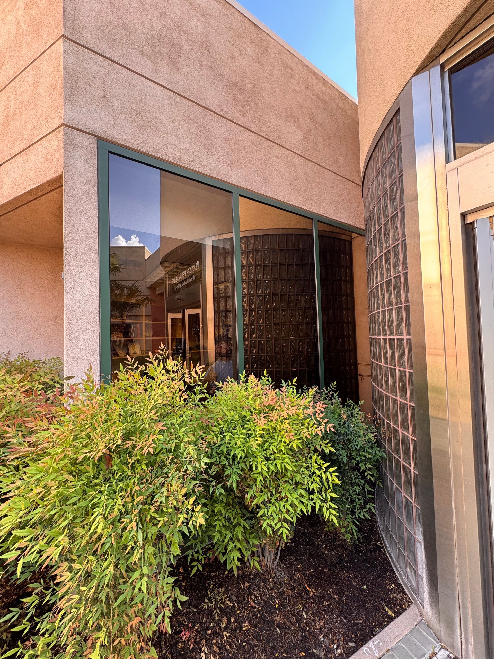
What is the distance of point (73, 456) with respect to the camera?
5.25ft

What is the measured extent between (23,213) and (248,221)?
2.88 metres

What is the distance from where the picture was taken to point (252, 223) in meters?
4.98

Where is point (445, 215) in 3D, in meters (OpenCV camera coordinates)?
(1.28, -0.74, 2.04)

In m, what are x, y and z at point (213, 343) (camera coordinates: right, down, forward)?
(-0.44, 0.18, 4.09)

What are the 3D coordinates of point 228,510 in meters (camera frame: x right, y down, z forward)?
(-0.13, 1.29, 2.25)

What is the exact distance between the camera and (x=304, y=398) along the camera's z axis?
2471 millimetres

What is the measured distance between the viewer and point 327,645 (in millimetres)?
2002

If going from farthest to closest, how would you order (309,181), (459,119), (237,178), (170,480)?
(309,181)
(237,178)
(459,119)
(170,480)

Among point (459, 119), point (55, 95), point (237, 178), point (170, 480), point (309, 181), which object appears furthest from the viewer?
point (309, 181)

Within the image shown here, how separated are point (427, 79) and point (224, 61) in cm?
310

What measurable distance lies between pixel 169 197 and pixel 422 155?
8.78 feet

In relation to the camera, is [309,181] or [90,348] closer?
[90,348]

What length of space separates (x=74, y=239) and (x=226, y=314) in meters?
1.95

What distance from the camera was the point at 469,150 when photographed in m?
1.94

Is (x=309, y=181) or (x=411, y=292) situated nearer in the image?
(x=411, y=292)

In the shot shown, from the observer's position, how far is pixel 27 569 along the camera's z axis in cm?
189

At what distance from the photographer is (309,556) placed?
271cm

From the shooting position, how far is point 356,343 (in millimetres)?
6508

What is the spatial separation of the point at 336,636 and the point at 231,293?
3.40 meters

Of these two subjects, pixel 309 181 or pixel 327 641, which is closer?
pixel 327 641

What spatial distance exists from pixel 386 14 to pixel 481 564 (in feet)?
12.7

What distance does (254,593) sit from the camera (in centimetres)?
227
